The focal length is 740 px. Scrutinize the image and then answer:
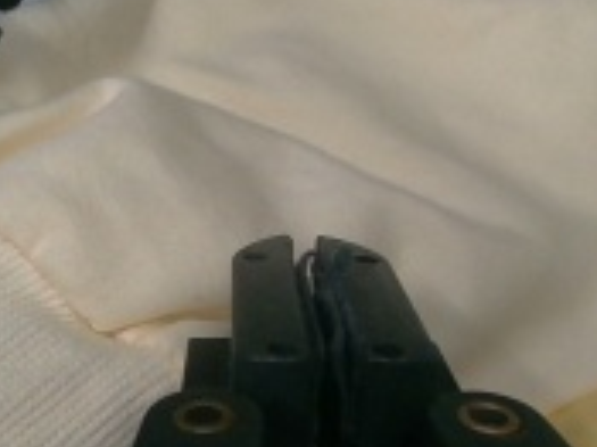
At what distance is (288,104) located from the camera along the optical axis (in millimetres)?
187

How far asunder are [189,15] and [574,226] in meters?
0.113

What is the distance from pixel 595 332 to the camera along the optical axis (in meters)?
0.161

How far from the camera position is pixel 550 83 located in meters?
0.187

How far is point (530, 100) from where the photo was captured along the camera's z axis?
186 millimetres

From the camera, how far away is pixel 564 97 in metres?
0.186

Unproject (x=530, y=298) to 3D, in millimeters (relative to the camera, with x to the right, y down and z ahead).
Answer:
(49, 16, 160)

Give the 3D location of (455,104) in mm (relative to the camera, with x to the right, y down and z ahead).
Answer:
(38, -29, 187)

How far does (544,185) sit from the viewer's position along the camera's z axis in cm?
17.3

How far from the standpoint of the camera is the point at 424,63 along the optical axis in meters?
0.196

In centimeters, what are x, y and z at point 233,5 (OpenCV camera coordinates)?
(-1.8, -6.0, 20.8)

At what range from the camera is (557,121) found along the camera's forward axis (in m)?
0.182

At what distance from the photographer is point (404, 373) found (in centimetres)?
7.7

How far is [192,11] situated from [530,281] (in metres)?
0.114
